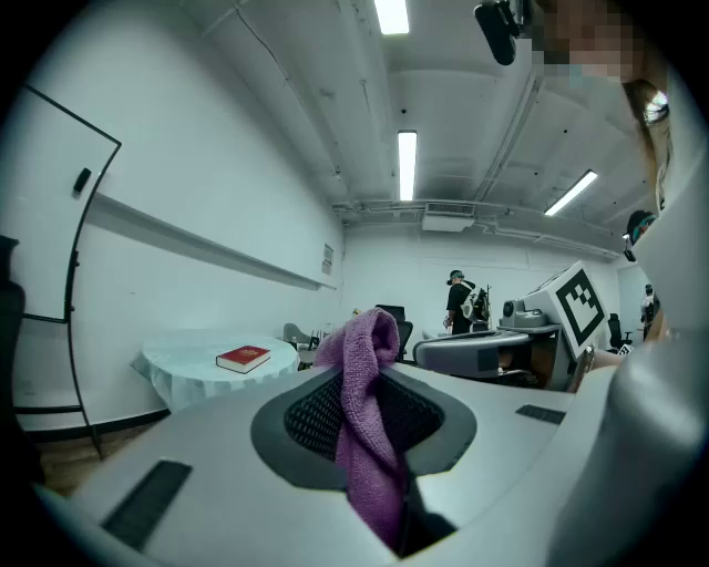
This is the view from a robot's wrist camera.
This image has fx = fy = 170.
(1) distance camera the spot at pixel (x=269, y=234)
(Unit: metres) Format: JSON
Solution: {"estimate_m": 1.66}
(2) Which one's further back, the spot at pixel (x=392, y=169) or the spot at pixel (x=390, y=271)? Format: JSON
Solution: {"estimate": "spot at pixel (x=390, y=271)"}
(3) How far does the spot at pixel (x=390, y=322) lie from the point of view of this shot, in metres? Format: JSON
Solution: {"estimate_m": 0.11}
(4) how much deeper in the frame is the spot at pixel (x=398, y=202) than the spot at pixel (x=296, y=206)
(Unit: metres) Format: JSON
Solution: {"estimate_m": 0.96}
